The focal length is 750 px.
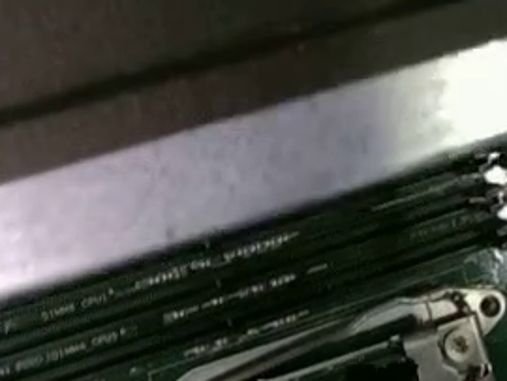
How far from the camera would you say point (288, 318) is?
0.649 ft

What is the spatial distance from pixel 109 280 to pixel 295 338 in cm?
4.9

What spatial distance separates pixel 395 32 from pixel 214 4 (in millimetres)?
12

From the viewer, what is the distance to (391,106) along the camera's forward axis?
0.047 meters

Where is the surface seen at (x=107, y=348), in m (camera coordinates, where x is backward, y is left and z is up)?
(-0.196, 0.036, -0.039)

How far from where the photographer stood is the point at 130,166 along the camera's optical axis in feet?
0.152

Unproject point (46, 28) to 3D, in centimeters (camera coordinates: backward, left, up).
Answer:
(-4.4, 1.2, 1.0)

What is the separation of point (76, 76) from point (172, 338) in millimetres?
159

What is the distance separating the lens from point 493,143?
0.158ft

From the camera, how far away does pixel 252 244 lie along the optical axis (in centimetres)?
19.7

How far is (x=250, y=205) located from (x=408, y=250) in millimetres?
157

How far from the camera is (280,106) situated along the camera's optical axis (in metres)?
0.047

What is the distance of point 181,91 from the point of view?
4.6cm

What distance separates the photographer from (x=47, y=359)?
195 mm

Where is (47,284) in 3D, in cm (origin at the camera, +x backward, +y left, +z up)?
(-4.7, 1.2, -0.5)

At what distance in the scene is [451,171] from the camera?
0.645ft

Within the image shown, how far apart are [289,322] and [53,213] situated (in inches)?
6.17
